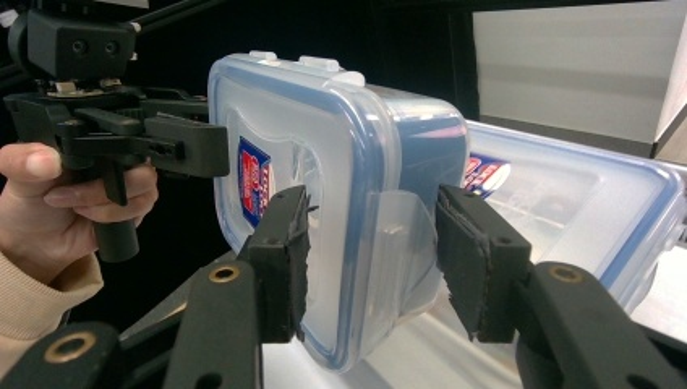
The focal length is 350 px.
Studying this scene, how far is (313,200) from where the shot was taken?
0.109 meters

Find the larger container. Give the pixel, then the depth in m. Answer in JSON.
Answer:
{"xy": [569, 195], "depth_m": 0.184}

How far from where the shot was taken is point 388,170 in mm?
88

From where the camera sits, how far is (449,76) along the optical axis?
4.386ft

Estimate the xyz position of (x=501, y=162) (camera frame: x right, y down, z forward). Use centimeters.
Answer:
(10.1, -2.0, 22.3)

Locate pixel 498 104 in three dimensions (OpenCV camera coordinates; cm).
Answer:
(80.4, -46.4, 181.7)

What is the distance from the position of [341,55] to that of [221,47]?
1.528ft

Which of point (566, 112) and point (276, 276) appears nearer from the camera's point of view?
point (276, 276)

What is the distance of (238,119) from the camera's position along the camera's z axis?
0.575 feet

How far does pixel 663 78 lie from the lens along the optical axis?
4.163 ft

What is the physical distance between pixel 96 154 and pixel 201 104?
0.233 ft

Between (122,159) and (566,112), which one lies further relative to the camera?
(566,112)

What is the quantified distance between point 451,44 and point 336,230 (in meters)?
1.348

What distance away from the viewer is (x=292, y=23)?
119.2 centimetres

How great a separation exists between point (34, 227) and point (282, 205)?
235 mm

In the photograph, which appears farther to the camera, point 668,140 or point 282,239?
point 668,140

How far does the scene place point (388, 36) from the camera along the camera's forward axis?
1.418 metres

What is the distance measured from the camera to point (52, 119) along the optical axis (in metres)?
0.163
